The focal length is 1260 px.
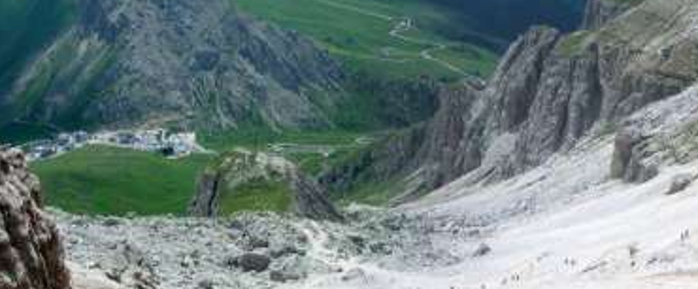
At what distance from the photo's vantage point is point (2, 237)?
4703 cm

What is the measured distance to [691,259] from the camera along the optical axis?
248 ft

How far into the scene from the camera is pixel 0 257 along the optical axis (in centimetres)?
4675

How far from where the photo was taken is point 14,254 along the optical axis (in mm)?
47358

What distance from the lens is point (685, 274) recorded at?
7084 cm

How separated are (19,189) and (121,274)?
12.4m

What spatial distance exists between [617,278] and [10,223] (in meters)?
39.5

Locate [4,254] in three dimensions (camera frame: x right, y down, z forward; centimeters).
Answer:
(-1258, 400, 4693)

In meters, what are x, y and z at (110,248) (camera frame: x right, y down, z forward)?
(-14.80, 6.45, 79.33)

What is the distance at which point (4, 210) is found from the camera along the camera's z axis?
48705 millimetres

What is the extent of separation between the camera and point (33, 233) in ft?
167

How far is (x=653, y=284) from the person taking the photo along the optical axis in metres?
68.0

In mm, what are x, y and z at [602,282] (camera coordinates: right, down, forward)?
(14965, 8127, 73920)

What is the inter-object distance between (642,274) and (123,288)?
106ft

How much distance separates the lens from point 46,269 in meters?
49.5
